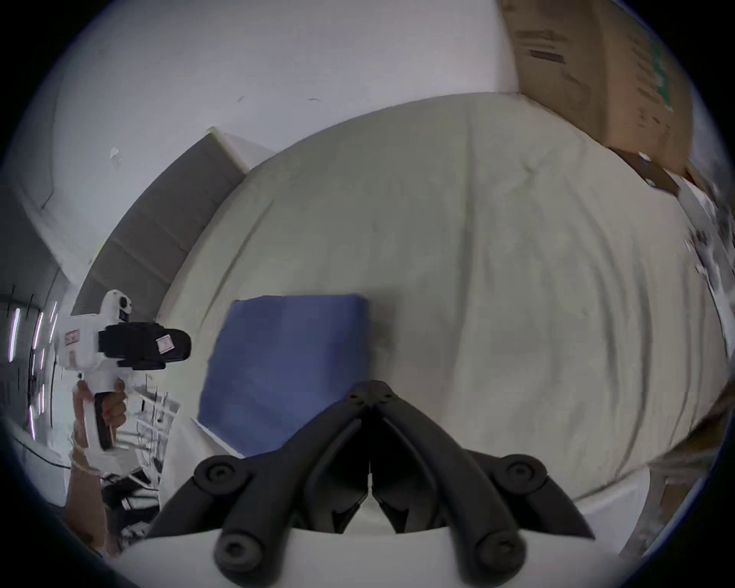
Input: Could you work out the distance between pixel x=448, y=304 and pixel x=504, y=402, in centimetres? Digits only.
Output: 11.0
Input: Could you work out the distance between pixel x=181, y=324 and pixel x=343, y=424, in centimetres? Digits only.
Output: 59.0
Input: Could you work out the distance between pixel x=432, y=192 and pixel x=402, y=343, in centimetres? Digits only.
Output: 23.9
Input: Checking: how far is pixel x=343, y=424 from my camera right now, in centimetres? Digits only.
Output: 7.1
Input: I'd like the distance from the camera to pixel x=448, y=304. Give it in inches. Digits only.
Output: 8.3
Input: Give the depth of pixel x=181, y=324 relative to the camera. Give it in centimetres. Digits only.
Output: 42.4
